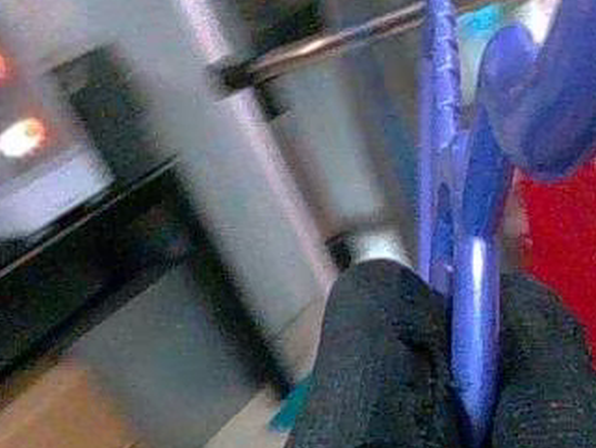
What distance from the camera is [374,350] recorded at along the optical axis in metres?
0.070

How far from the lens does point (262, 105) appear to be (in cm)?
61.5

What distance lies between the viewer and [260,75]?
602 millimetres

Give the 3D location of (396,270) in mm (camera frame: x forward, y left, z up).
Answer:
(83, -11, -5)

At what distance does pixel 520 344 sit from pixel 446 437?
0.050 ft

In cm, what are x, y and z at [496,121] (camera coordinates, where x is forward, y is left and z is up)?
(6.3, -1.7, 0.9)

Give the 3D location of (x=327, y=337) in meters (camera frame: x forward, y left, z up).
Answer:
(0.076, -0.003, -0.011)

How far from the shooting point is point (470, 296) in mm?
71

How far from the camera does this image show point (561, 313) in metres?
0.077

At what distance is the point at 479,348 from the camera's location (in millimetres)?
70

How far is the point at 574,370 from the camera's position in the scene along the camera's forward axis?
0.222 feet

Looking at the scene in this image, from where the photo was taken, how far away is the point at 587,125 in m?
0.060

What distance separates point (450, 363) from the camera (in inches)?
2.77
